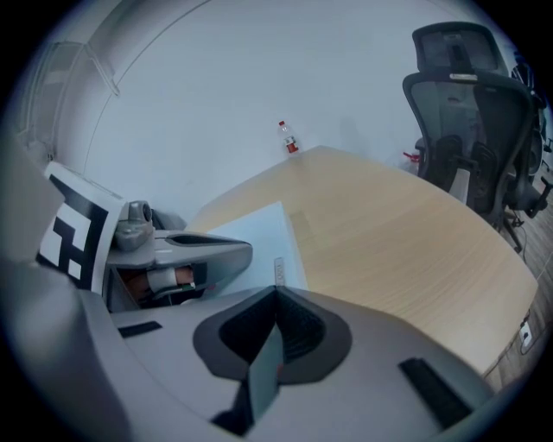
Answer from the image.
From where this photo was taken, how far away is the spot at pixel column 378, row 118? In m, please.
Roughly 0.657 m.
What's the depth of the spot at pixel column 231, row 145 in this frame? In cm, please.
Close to 75.8 cm.
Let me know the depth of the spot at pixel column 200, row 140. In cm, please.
The camera is 71.4 cm from the spot at pixel column 200, row 140.
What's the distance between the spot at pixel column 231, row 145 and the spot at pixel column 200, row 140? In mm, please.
Around 216 mm, point to point.
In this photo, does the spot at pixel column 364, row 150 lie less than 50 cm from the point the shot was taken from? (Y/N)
N
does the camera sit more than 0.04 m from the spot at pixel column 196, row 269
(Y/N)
Y
